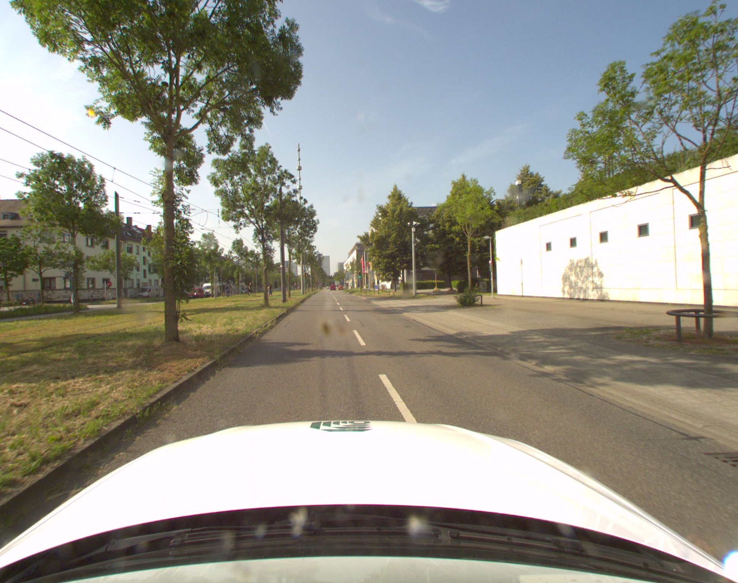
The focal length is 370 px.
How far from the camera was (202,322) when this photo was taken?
13374 millimetres

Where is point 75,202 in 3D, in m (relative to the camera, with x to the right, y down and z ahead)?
(-16.42, -4.90, 18.84)

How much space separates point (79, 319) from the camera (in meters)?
17.1

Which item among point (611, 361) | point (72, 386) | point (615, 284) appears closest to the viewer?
point (72, 386)

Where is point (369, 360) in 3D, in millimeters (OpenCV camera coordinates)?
(-28, 1330, 7221)

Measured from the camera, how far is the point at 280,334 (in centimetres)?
1107

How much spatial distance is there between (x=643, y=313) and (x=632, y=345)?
713 cm

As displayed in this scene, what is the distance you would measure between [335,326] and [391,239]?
27823 mm

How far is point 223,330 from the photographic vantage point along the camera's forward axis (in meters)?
10.6

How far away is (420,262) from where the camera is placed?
39.8 metres

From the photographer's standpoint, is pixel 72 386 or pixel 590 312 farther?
pixel 590 312

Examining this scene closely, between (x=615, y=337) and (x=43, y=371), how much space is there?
1188cm

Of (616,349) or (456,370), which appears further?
(616,349)

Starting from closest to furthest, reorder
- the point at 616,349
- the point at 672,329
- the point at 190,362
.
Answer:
the point at 190,362 → the point at 616,349 → the point at 672,329

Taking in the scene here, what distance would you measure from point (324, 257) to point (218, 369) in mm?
68143

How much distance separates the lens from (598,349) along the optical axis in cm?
804

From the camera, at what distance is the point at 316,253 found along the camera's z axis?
7378 centimetres

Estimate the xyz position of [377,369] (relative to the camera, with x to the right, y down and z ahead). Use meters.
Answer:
(0.11, 1.35, 6.48)

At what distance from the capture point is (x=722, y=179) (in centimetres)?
1483

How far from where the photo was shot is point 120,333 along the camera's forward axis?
1029 centimetres

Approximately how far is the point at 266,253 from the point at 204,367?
15198 mm

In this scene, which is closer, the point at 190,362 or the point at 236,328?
the point at 190,362

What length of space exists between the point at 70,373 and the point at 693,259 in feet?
68.5
